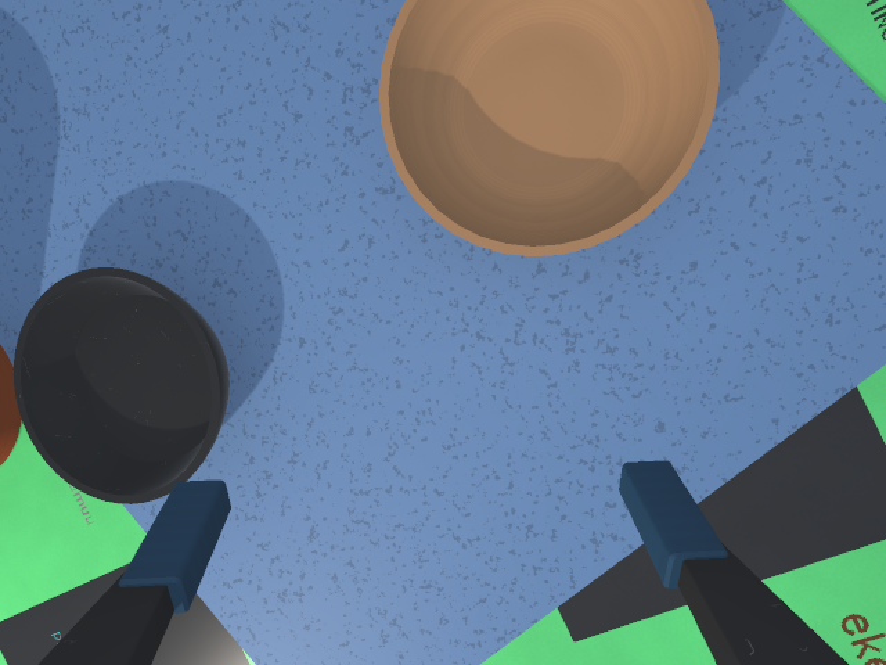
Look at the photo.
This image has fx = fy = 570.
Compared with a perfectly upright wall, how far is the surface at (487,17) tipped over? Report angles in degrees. 54
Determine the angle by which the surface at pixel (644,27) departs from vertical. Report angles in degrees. 48
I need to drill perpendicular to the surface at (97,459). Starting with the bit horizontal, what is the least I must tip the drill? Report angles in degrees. 26
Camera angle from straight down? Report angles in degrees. 13
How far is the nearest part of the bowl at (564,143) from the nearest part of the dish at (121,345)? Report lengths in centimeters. 8.6
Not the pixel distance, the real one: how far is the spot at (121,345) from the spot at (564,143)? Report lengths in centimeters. 18.2
